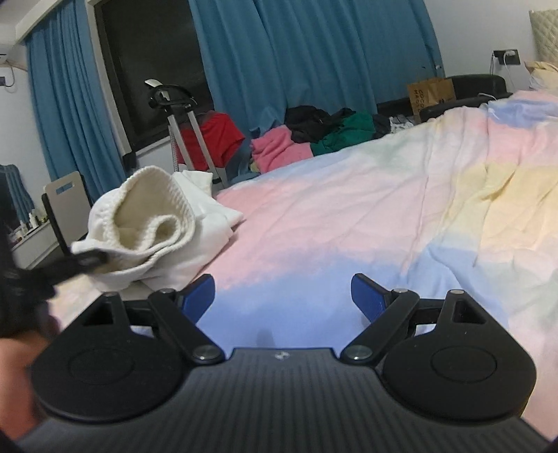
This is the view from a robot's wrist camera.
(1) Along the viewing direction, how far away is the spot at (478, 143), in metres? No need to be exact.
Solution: ~0.45 m
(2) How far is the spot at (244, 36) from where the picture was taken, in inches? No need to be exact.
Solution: ~53 in
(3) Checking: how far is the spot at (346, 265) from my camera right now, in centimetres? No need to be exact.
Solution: ~29 cm
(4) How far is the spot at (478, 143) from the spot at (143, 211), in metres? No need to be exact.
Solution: ~0.66 m
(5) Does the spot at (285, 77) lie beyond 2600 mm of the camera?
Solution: No
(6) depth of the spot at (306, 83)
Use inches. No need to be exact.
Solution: ~60 in
